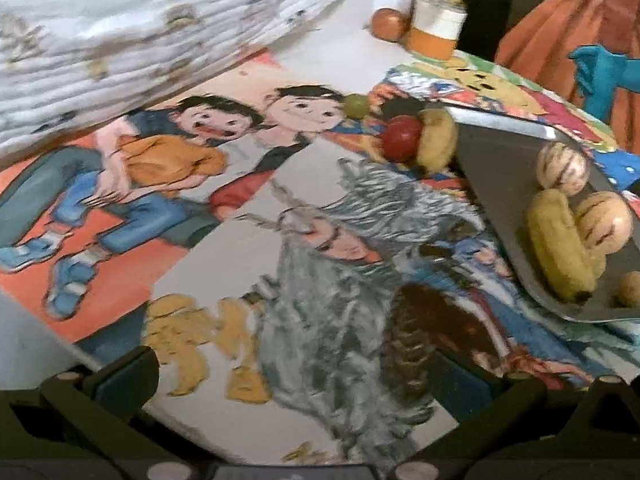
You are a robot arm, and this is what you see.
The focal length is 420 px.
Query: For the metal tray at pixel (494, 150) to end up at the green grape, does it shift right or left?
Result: left
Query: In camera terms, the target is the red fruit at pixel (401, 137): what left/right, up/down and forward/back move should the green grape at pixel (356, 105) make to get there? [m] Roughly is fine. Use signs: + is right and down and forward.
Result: (+0.03, +0.05, -0.06)
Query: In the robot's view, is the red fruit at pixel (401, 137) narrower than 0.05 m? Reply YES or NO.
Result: YES
